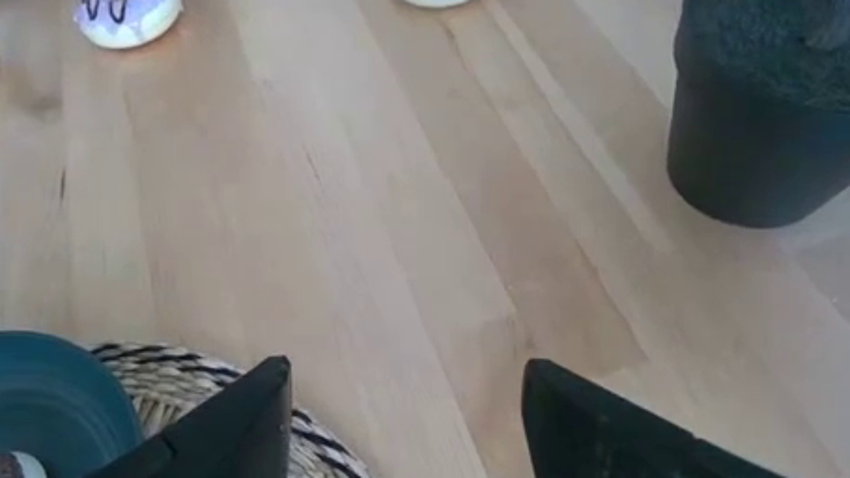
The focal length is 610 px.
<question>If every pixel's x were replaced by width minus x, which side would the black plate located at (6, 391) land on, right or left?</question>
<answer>right</answer>
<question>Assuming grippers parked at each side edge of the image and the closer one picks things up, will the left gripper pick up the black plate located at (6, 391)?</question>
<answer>yes</answer>
